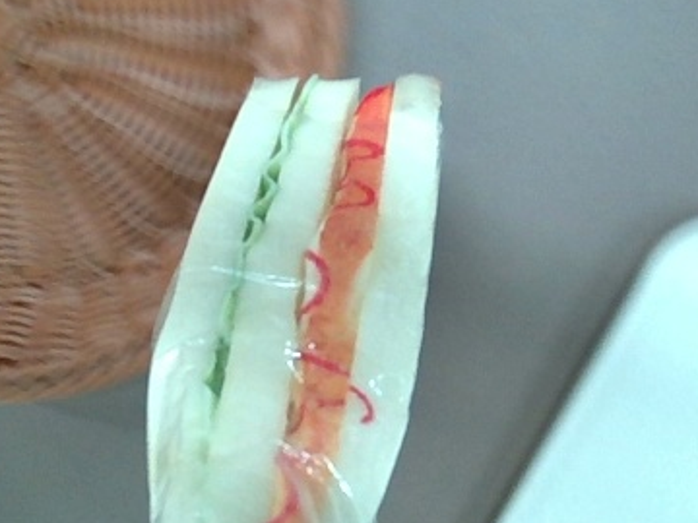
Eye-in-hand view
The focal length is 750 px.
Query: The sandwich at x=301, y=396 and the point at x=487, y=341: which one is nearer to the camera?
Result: the sandwich at x=301, y=396
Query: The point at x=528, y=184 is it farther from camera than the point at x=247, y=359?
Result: yes
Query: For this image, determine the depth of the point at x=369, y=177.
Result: approx. 6.8 inches
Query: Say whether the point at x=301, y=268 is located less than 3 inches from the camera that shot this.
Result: no
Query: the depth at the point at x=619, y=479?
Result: approx. 13.9 inches
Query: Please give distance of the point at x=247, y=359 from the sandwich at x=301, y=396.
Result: approx. 0.5 inches
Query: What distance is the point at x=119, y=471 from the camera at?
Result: approx. 14.6 inches
